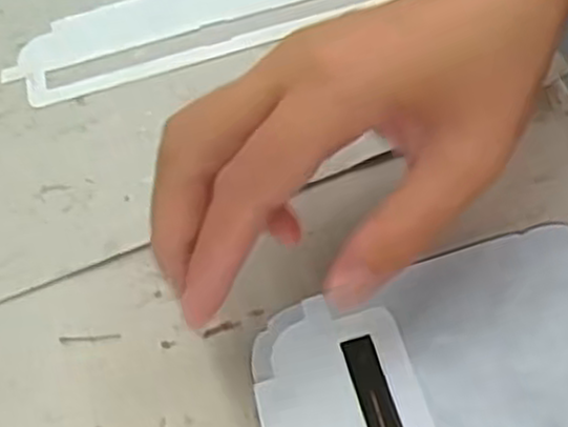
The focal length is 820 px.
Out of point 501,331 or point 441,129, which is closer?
point 441,129

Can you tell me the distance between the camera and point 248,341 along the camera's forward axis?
0.283 m

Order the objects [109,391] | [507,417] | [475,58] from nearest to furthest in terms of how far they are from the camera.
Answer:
[475,58], [507,417], [109,391]

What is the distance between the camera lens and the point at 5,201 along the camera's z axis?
0.328 metres

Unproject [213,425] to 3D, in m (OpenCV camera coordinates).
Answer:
(-0.022, 0.068, 0.270)

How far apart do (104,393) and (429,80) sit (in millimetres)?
151

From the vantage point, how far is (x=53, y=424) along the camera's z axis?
0.914ft

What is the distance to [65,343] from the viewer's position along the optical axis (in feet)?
0.962

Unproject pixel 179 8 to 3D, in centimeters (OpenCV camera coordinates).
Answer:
(-4.7, -9.3, 37.3)

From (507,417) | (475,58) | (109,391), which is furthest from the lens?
(109,391)

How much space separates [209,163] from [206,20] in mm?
150

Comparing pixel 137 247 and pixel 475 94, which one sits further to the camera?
pixel 137 247

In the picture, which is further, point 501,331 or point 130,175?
point 130,175

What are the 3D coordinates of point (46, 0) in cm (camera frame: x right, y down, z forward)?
(-11.0, -9.9, 38.8)

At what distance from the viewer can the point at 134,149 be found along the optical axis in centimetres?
33.4

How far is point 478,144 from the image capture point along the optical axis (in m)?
0.232

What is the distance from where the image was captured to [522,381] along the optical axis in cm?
26.1

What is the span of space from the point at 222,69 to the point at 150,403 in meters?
0.146

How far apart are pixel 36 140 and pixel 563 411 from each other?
22.8 cm

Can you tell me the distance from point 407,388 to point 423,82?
0.333 ft

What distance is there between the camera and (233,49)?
0.356 metres

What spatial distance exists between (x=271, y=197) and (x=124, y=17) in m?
0.184

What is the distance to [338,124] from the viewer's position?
0.226 m
